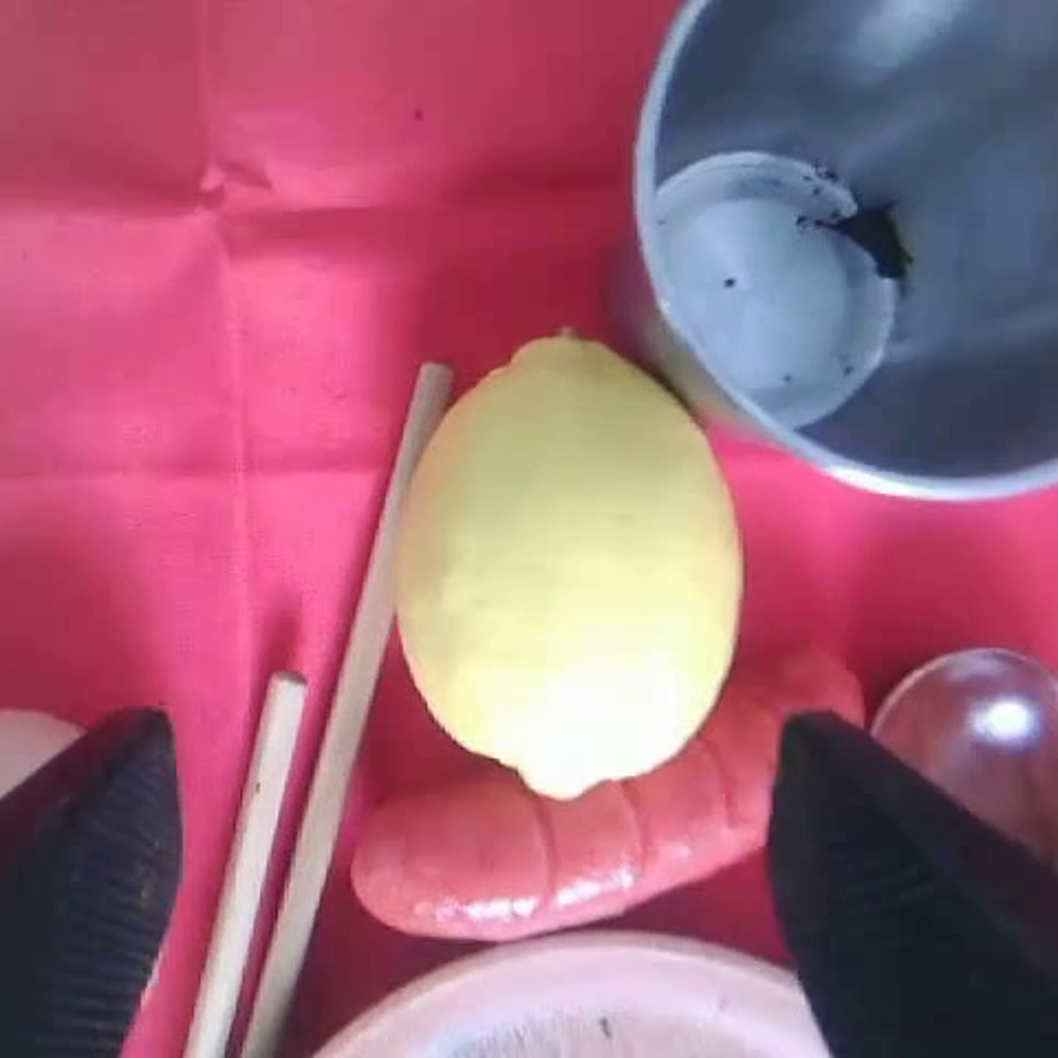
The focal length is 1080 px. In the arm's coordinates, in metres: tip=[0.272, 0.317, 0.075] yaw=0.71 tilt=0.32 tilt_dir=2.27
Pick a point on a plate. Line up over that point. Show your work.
Plate: pixel (565, 999)
Going straight down, the gripper lands at: (475, 701)
Offset right in the image ≈ 0.018 m
Offset up in the image ≈ -0.059 m
Image right, in the arm's axes = (cos(yaw), sin(yaw)) = (cos(0.71), sin(0.71)) = (0.758, 0.652)
Image up, in the arm's axes = (-sin(yaw), cos(yaw)) = (-0.652, 0.758)
Move = offset right × image right + offset up × image up = 0.018 × (0.758, 0.652) + (-0.059) × (-0.652, 0.758) = (0.052, -0.033) m
Goal = tip + move = (0.272, 0.317) + (0.052, -0.033) = (0.324, 0.284) m
Length of the move = √(0.052² + (-0.033)²) = 0.062 m
Lined up already (within 0.02 m)? 0.062 ≥ 0.02, so no
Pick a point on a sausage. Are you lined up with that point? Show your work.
Sausage: pixel (587, 847)
Going straight down, the gripper lands at: (475, 701)
Offset right in the image ≈ 0.020 m
Offset up in the image ≈ -0.028 m
Image right, in the arm's axes = (cos(yaw), sin(yaw)) = (cos(0.71), sin(0.71)) = (0.758, 0.652)
Image up, in the arm's axes = (-sin(yaw), cos(yaw)) = (-0.652, 0.758)
Move = offset right × image right + offset up × image up = 0.020 × (0.758, 0.652) + (-0.028) × (-0.652, 0.758) = (0.033, -0.008) m
Goal = tip + move = (0.272, 0.317) + (0.033, -0.008) = (0.305, 0.309) m
Length of the move = √(0.033² + (-0.008)²) = 0.034 m
Lined up (within 0.02 m)? 0.034 ≥ 0.02, so no
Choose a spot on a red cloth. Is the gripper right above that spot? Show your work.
Red cloth: pixel (38, 289)
Going straight down, the gripper lands at: (475, 701)
Offset right in the image ≈ -0.081 m
Offset up in the image ≈ 0.066 m
Image right, in the arm's axes = (cos(yaw), sin(yaw)) = (cos(0.71), sin(0.71)) = (0.758, 0.652)
Image up, in the arm's axes = (-sin(yaw), cos(yaw)) = (-0.652, 0.758)
Move = offset right × image right + offset up × image up = -0.081 × (0.758, 0.652) + 0.066 × (-0.652, 0.758) = (-0.104, -0.003) m
Goal = tip + move = (0.272, 0.317) + (-0.104, -0.003) = (0.168, 0.314) m
Length of the move = √((-0.104)² + (-0.003)²) = 0.104 m
Lined up (within 0.02 m)? 0.104 ≥ 0.02, so no
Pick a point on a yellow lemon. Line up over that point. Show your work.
Yellow lemon: pixel (569, 563)
Going straight down, the gripper lands at: (475, 701)
Offset right in the image ≈ 0.013 m
Offset up in the image ≈ 0.022 m
Image right, in the arm's axes = (cos(yaw), sin(yaw)) = (cos(0.71), sin(0.71)) = (0.758, 0.652)
Image up, in the arm's axes = (-sin(yaw), cos(yaw)) = (-0.652, 0.758)
Move = offset right × image right + offset up × image up = 0.013 × (0.758, 0.652) + 0.022 × (-0.652, 0.758) = (-0.004, 0.025) m
Goal = tip + move = (0.272, 0.317) + (-0.004, 0.025) = (0.268, 0.342) m
Length of the move = √((-0.004)² + 0.025²) = 0.025 m
Lined up already (within 0.02 m)? 0.025 ≥ 0.02, so no
